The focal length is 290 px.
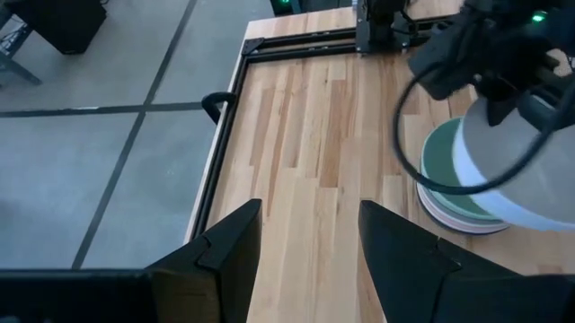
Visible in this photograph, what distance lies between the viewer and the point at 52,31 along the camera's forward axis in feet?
8.784

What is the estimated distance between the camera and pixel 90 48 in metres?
2.891

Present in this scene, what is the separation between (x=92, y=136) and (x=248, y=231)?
2636 millimetres

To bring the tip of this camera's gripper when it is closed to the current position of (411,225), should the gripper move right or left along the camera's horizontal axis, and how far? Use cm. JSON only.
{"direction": "right", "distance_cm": 2.5}

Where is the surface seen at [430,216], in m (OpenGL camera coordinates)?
(0.240, -0.090, -0.493)

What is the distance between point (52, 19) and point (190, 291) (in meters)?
3.550

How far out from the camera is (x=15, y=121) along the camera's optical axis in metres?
2.596

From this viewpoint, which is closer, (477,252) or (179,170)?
(477,252)

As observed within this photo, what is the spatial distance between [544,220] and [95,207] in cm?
221.2

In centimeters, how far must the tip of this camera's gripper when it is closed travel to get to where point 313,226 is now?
47.2

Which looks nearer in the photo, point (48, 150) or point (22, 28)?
point (48, 150)

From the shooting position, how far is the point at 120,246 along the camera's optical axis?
168.4 centimetres

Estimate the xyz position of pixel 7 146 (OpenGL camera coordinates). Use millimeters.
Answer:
(-2393, 147, -2443)

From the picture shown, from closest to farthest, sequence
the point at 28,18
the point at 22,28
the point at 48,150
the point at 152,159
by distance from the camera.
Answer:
the point at 152,159
the point at 48,150
the point at 28,18
the point at 22,28

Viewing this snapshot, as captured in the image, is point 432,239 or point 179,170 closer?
point 432,239

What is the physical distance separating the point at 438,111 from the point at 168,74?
2.256 metres

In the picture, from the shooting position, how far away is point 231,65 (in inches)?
86.68

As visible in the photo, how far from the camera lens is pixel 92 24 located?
9.669ft

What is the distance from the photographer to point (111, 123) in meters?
2.245

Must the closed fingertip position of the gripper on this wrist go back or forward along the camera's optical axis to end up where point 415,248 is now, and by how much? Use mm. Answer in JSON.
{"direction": "back", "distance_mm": 40}

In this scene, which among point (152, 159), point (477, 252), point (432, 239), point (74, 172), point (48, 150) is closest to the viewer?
point (432, 239)

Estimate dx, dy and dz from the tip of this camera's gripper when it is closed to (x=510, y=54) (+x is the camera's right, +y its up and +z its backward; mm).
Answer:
(178, 113, -135)

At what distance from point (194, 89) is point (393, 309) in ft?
7.566

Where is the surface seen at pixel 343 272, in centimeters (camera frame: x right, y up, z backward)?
(9.6, -19.3, -51.6)

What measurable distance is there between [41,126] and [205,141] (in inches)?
66.26

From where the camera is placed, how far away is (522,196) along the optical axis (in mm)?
286

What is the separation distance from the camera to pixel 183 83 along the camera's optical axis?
224.8 cm
